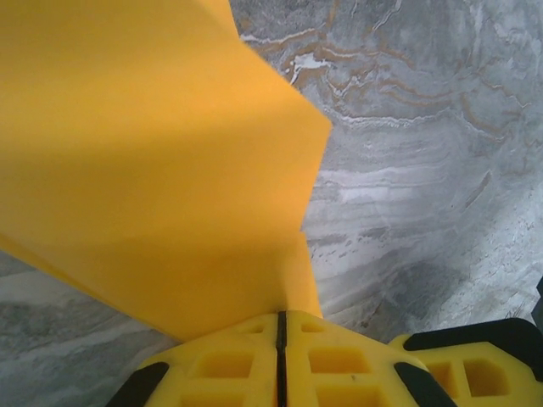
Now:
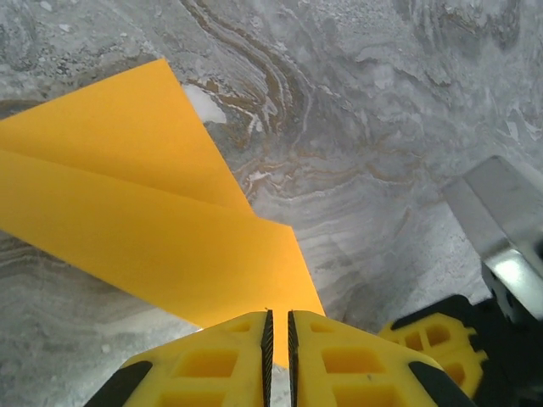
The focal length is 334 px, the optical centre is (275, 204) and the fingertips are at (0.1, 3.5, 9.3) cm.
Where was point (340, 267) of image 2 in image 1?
[391, 239]
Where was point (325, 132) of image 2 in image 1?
[424, 23]
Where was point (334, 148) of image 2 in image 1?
[429, 55]
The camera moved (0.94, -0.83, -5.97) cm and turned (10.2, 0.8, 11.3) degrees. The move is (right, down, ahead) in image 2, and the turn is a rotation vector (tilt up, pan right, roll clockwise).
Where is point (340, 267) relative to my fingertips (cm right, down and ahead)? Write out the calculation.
Match in image 1: (391, 239)
Lens distortion: small
Without the rotation = (391, 239) rotated by (-10.2, -0.8, -11.3) degrees = (400, 276)
Parallax in x = 400 − 340 = 60 px
Pixels from centre = 400 − 275 = 125 px
Depth = (focal length × move right − pixels from centre × move ahead) / parallax = (334 × 0.94 − 125 × (-5.97)) / 60 = (313.96 − (-746.25)) / 60 = 1060.21 / 60 = 17.7 cm
Right of the camera = (x − centre x) × depth / focal length = (340 − 275) × 17.7 / 334 = 3.4 cm
Down from the camera = (y − centre y) × depth / focal length = (267 − 204) × 17.7 / 334 = 3.3 cm
From the fingertips = (right, down, depth) − fingertips = (3.4, 3.3, 17.7) − (0.1, 3.5, 9.3) = (3.3, -0.2, 8.4) cm
Would closing now pinch that exact spot? no
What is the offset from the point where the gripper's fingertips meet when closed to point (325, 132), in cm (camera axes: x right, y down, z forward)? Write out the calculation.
Match in image 1: (424, 23)
Lens distortion: small
Without the rotation = (424, 23) rotated by (-10.2, -0.8, -11.3) degrees = (377, 72)
Parallax in y = 72 − 132 = -60 px
Pixels from centre = 72 − 204 = -132 px
Depth = (focal length × move down − pixels from centre × move ahead) / parallax = (334 × (-0.83) − (-132) × (-5.97)) / (-60) = (-277.22 − 788.04) / (-60) = -1065.26 / (-60) = 17.8 cm
Right of the camera = (x − centre x) × depth / focal length = (325 − 275) × 17.8 / 334 = 2.7 cm
Down from the camera = (y − centre y) × depth / focal length = (132 − 204) × 17.8 / 334 = -3.8 cm
From the fingertips = (right, down, depth) − fingertips = (2.7, -3.8, 17.8) − (0.1, 3.5, 9.3) = (2.6, -7.3, 8.5) cm
Would closing now pinch that exact spot? no
